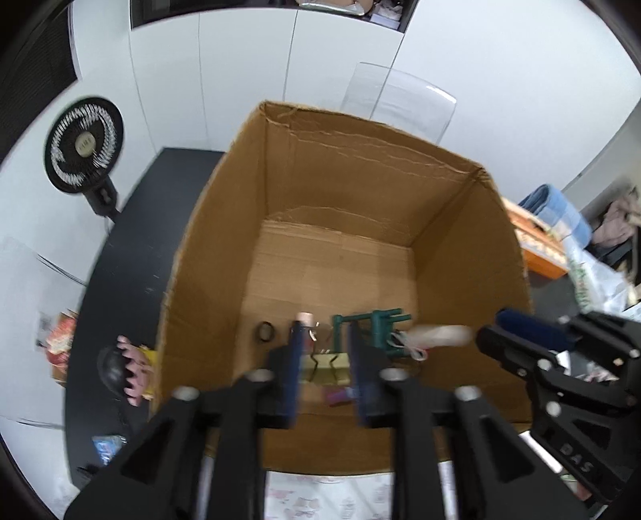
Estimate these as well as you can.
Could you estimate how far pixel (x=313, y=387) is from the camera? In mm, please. Estimated at 296 mm.
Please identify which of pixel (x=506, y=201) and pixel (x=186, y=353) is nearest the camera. Pretty sure it's pixel (x=186, y=353).
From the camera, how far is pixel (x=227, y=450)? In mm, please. Maybe 46 mm.
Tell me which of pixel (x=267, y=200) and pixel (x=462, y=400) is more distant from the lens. I'd go with pixel (x=267, y=200).
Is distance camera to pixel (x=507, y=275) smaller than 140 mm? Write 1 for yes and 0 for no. 0
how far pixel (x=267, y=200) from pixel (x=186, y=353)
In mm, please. It's about 264 mm.
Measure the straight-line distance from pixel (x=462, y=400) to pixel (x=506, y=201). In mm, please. 635 mm
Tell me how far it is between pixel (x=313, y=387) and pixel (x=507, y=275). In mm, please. It's about 267 mm.
